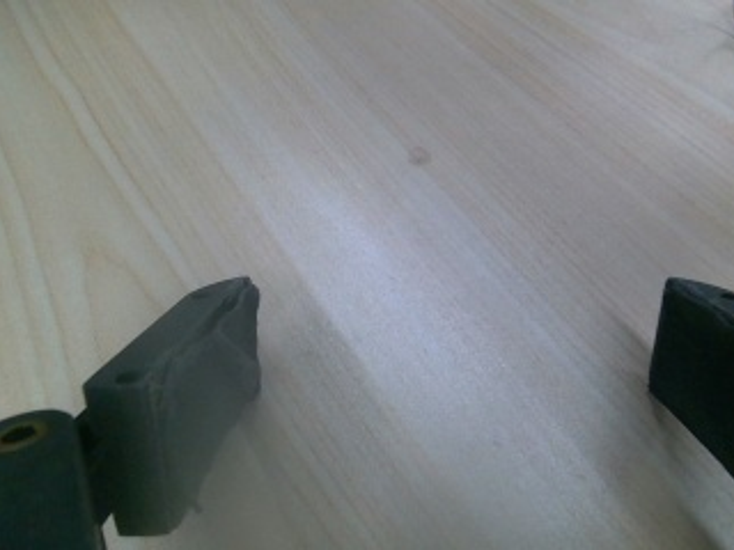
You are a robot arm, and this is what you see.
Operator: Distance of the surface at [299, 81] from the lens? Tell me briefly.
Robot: About 146 mm.
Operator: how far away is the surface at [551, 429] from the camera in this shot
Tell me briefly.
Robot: It's roughly 93 mm from the lens.
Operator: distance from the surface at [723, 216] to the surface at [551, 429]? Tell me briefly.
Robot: About 70 mm.
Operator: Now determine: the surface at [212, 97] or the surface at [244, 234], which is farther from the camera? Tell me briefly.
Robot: The surface at [212, 97] is the farther one.
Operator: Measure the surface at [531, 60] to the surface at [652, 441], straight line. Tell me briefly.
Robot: Estimated: 109 mm.
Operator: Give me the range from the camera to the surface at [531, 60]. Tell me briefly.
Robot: It's 144 mm away.
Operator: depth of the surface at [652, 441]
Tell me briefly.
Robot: Looks like 90 mm.
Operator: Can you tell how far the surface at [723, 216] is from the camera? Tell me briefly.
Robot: Its depth is about 112 mm.
